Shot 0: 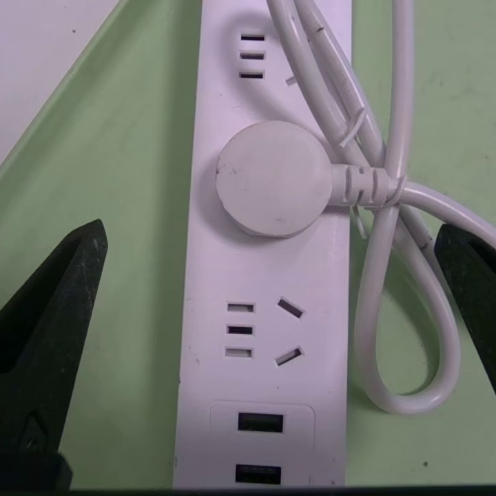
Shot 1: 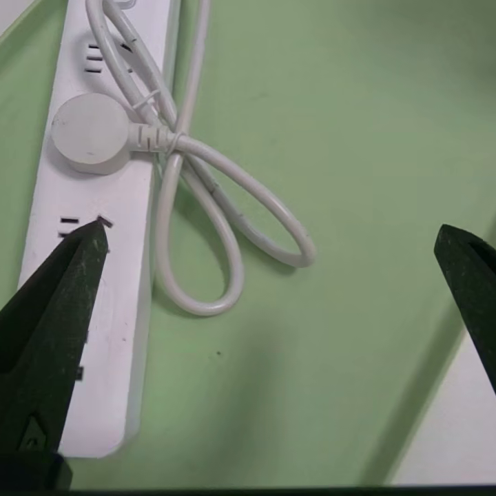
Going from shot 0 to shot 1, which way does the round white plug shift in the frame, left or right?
left

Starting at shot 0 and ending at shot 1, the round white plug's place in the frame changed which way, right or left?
left

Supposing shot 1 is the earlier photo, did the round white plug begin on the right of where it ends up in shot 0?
no

